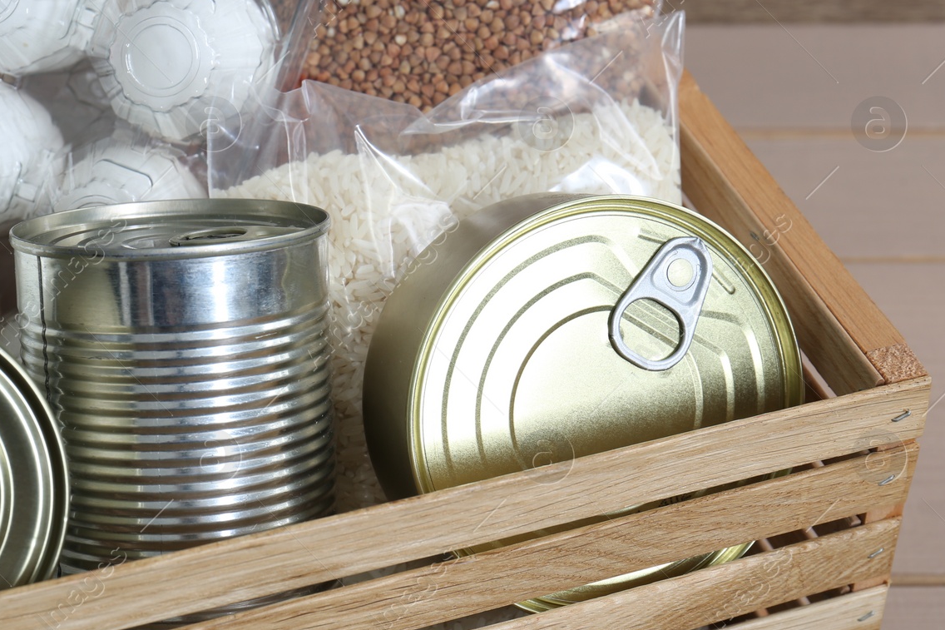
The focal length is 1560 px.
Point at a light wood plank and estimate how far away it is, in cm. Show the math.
Position in the image: (799, 246)
Opposite edges: (681, 81), (886, 379)
Size in pixels = √((886 − 681)² + (379 − 81)²) = 362 px
Real size ≈ 9.6 cm
Depth = focal length × real size ÷ size in pixels = 1560 × 9.6 ÷ 362 = 41.4 cm
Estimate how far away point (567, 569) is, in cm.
36.5
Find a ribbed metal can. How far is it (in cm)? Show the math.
Position in the image: (182, 368)
Opposite edges: (160, 202), (200, 543)
Size in pixels = √((200 − 160)² + (543 − 202)²) = 343 px
Real size ≈ 7.9 cm
Depth = focal length × real size ÷ size in pixels = 1560 × 7.9 ÷ 343 = 35.9 cm
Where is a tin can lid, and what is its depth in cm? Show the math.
Position in the image: (571, 345)
Opposite edges: (367, 389), (779, 301)
Size in pixels = √((779 − 367)² + (389 − 301)²) = 421 px
Real size ≈ 10.5 cm
Depth = focal length × real size ÷ size in pixels = 1560 × 10.5 ÷ 421 = 38.9 cm
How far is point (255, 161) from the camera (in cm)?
43.2
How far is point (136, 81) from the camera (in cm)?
41.9
